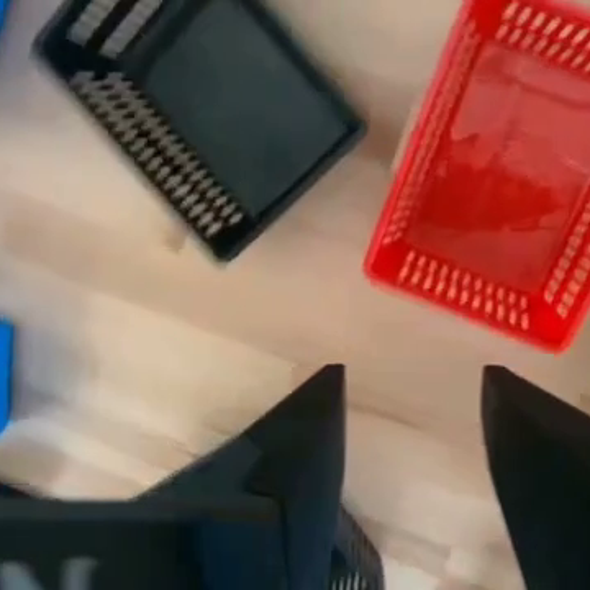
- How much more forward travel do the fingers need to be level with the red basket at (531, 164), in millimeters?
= 213
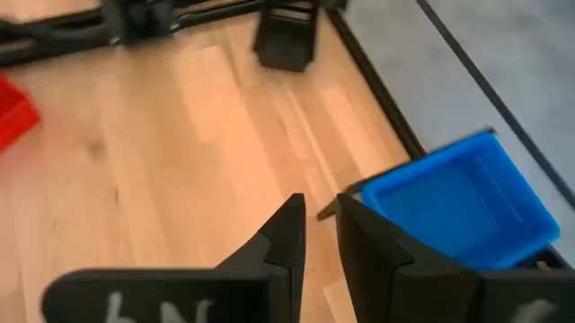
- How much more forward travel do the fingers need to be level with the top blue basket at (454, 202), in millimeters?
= 192
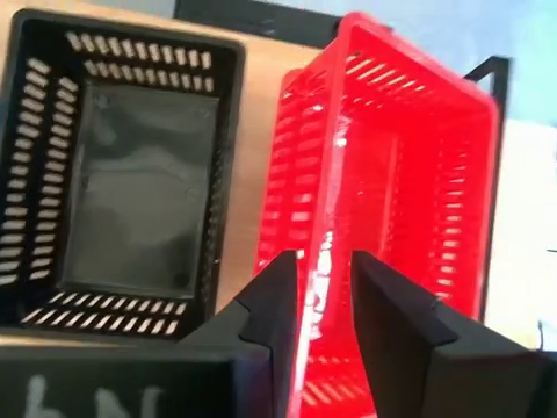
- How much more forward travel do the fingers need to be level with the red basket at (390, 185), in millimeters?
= 130
